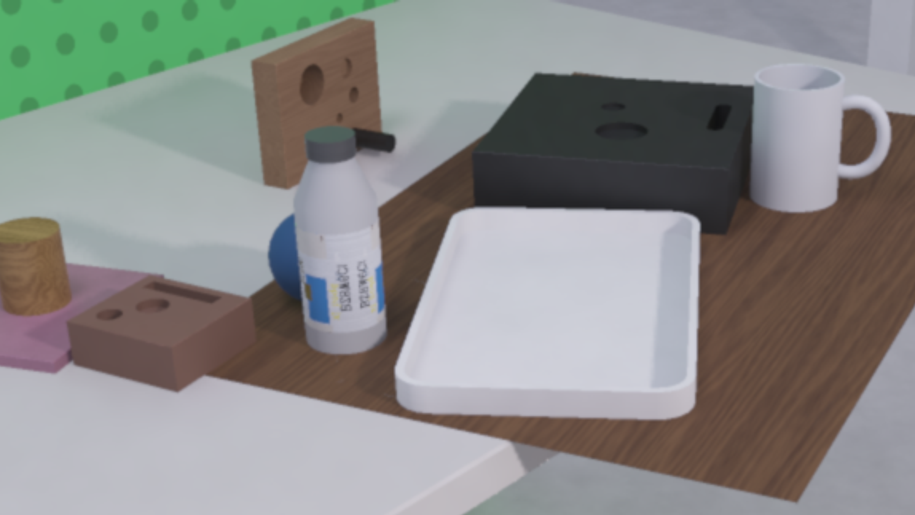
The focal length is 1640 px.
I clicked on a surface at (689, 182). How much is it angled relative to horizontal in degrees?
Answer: 90 deg
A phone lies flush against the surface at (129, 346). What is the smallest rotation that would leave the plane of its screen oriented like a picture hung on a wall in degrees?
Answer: 1 deg
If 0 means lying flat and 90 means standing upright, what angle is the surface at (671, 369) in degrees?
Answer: 0 deg
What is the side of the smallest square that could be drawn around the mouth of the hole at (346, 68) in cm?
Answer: 1.6 centimetres
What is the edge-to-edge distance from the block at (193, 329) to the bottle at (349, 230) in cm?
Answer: 3.2 centimetres
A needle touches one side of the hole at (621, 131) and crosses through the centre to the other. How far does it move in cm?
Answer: 4.0 centimetres
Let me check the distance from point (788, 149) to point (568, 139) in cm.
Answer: 16.3 centimetres
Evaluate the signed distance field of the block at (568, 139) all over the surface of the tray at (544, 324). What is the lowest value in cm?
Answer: 0.6 centimetres
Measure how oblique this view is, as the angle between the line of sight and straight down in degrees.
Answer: 66 deg
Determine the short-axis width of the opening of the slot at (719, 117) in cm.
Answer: 1.3 centimetres
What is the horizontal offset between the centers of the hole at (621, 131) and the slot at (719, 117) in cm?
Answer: 8.2 centimetres
